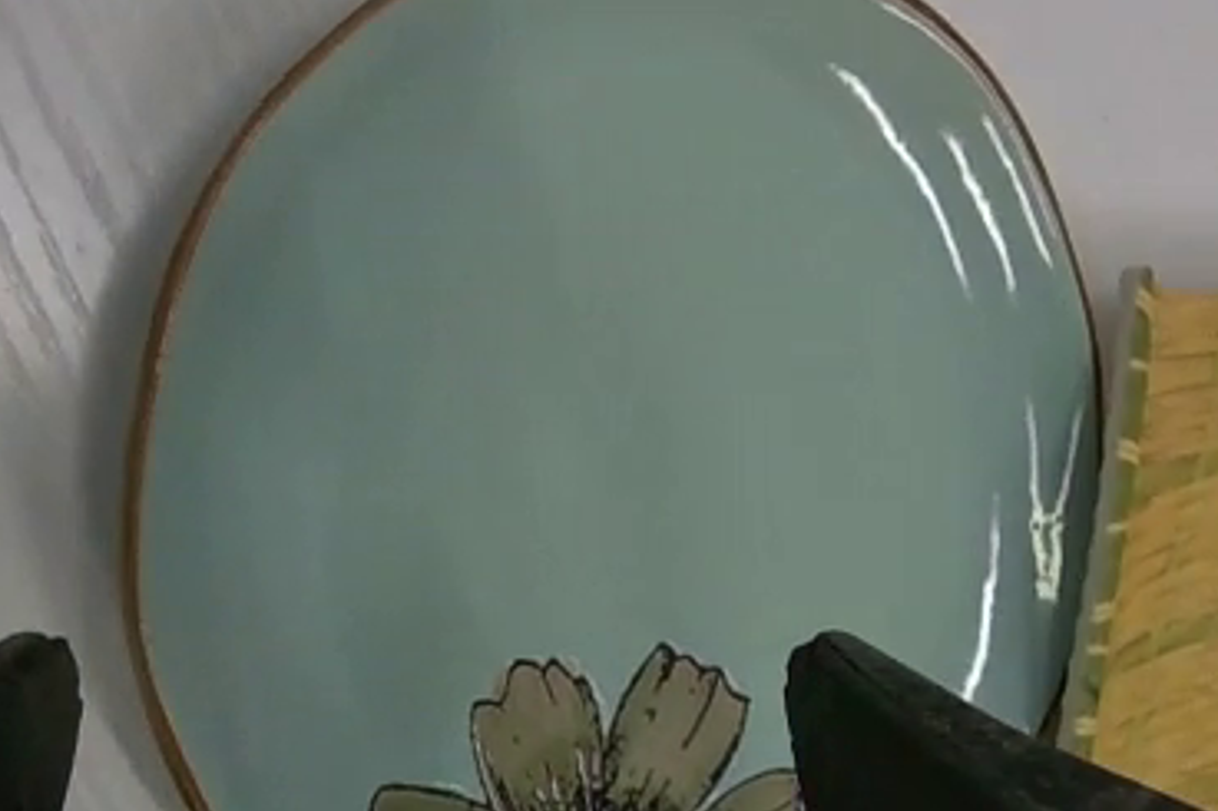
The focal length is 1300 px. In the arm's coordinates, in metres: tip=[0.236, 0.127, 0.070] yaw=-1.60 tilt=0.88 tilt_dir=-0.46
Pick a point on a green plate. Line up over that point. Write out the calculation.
Green plate: pixel (607, 435)
Going straight down, the gripper lands at: (281, 589)
Gap right in the picture ≈ 0.062 m
Gap up in the picture ≈ 0.022 m
Picture right, in the arm's axes = (cos(yaw), sin(yaw)) = (cos(-1.60), sin(-1.60)) = (-0.029, -1.000)
Picture up, in the arm's axes = (-sin(yaw), cos(yaw)) = (1.000, -0.029)
Move = gap right · picture right + gap up · picture up = 0.062 · (-0.029, -1.000) + 0.022 · (1.000, -0.029) = (0.020, -0.063) m
Target = tip + move = (0.236, 0.127) + (0.020, -0.063) = (0.256, 0.064) m
Length of the move = √(0.020² + (-0.063)²) = 0.066 m
Lined up before the move (within 0.02 m)? 0.066 ≥ 0.02, so no
